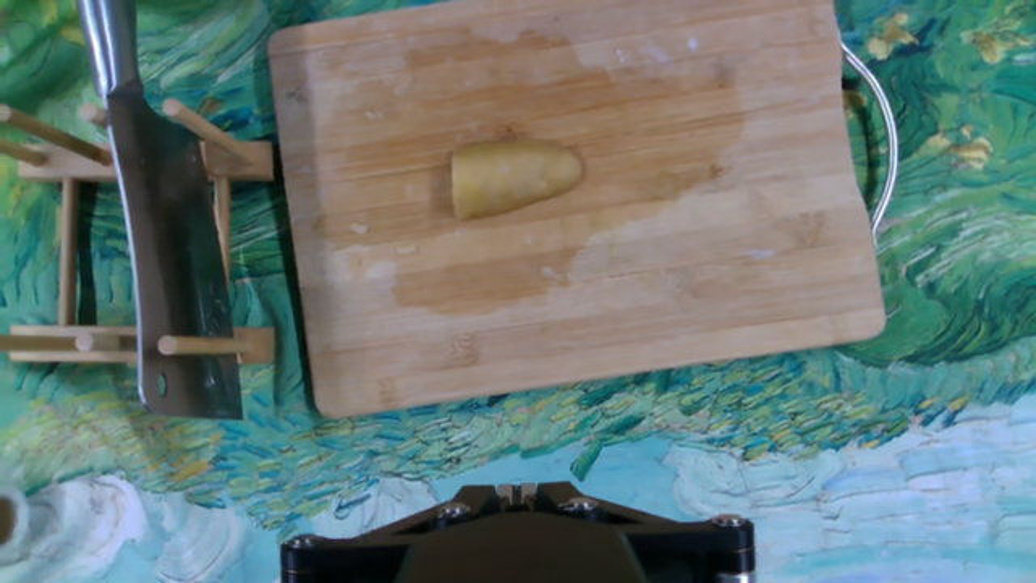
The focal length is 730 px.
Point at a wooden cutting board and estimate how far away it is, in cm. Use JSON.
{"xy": [696, 261], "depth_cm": 42.7}
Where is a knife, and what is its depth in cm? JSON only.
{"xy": [188, 386], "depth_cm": 38.0}
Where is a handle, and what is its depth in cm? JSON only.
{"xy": [109, 62], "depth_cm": 36.6}
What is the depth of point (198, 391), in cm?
38.7
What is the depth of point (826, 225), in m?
0.424
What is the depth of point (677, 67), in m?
0.430
